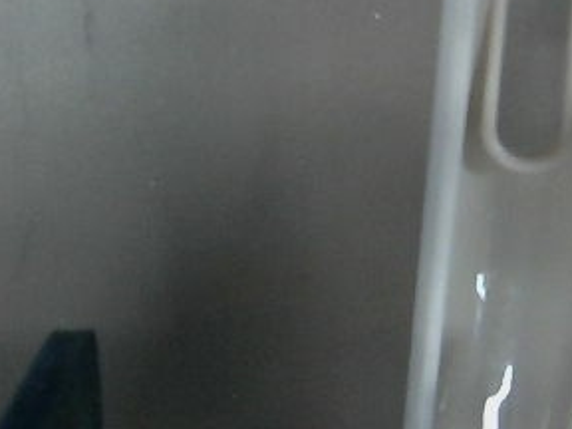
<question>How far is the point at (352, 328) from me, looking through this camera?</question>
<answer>0.236 m</answer>
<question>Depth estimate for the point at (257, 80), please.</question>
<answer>0.224 m</answer>
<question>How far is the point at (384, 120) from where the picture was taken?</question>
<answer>0.223 m</answer>
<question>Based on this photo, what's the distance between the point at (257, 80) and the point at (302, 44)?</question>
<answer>0.014 m</answer>
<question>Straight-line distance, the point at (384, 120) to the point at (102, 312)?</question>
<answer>0.087 m</answer>
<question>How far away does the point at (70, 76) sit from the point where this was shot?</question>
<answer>0.228 m</answer>
